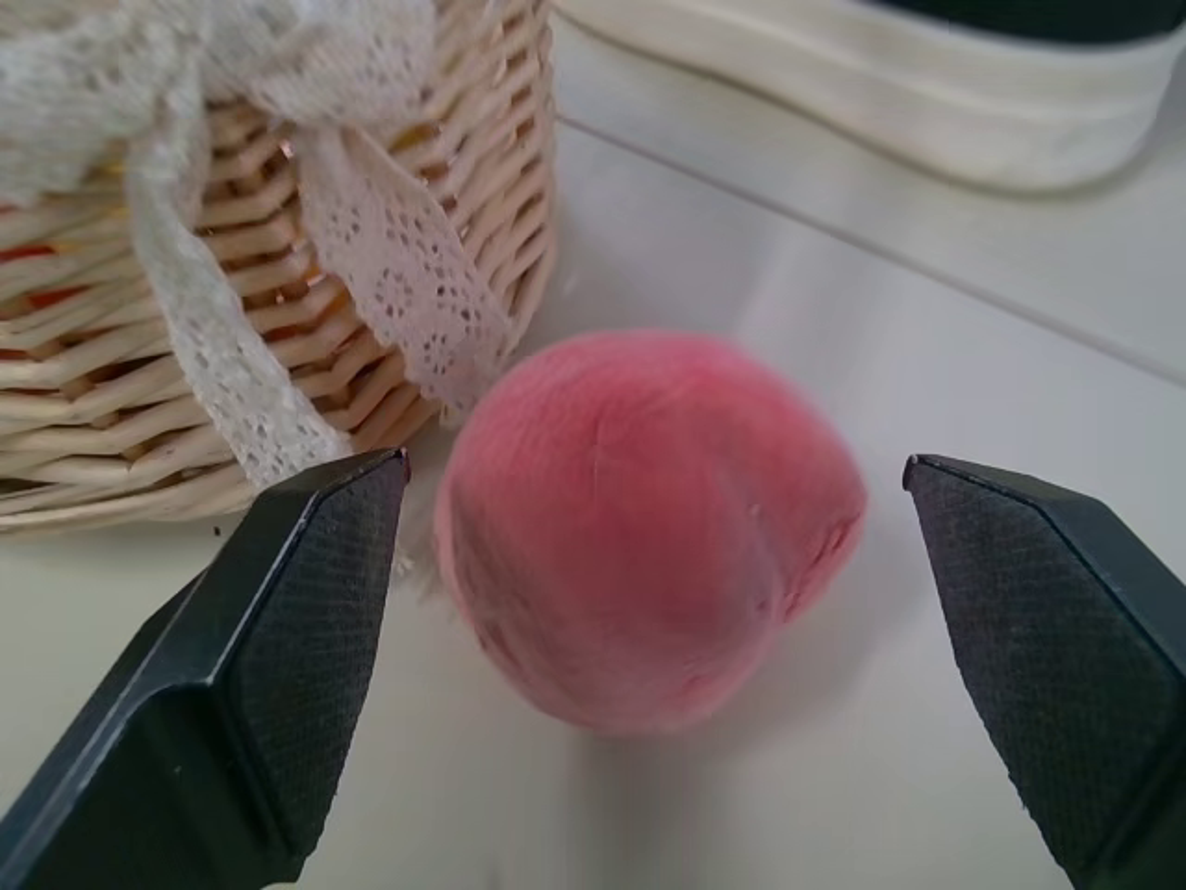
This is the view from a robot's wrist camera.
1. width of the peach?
About 64 mm.
